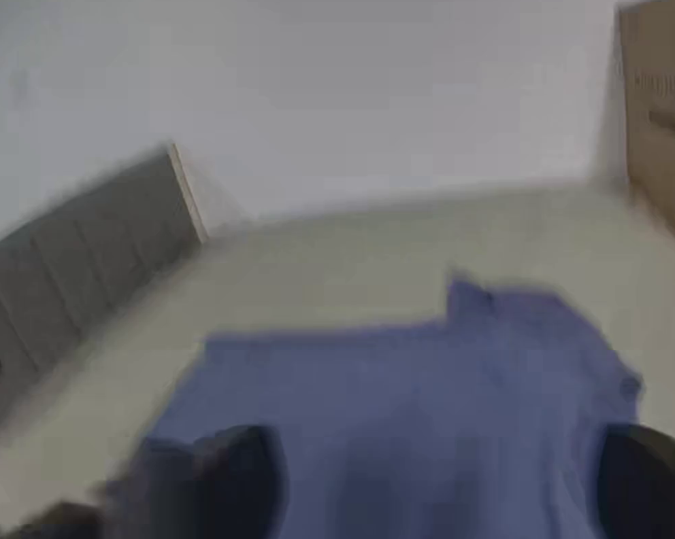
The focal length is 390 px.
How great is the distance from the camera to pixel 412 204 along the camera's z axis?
1.114 m

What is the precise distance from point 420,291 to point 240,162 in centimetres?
91.6

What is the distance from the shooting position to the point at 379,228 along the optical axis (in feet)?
3.303

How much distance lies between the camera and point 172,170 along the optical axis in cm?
137.0

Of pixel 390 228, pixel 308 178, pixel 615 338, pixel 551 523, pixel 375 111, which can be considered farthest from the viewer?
pixel 308 178

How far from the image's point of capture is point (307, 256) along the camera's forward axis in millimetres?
976

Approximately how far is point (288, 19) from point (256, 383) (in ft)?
3.366

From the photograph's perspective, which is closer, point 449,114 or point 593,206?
point 593,206

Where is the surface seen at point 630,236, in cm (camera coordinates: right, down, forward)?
(57.6, -6.7, 61.2)

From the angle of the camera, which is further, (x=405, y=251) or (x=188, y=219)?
(x=188, y=219)

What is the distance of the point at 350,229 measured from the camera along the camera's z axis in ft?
3.509

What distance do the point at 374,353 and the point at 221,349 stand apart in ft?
1.005

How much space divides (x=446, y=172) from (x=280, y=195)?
57.5 cm

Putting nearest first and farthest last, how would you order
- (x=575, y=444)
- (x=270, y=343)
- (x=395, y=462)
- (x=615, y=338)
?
1. (x=575, y=444)
2. (x=395, y=462)
3. (x=615, y=338)
4. (x=270, y=343)

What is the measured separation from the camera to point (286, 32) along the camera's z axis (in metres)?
1.048

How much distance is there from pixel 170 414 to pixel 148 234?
84.6cm

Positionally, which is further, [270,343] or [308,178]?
[308,178]

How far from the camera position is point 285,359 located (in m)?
0.606

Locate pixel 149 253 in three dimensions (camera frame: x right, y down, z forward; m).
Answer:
(-0.647, -0.050, 1.244)

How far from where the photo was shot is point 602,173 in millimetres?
924

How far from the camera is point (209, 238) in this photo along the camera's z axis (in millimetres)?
1449

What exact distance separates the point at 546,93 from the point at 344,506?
3.506 feet

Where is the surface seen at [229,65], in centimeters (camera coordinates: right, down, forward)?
(-39.0, -66.3, 116.1)
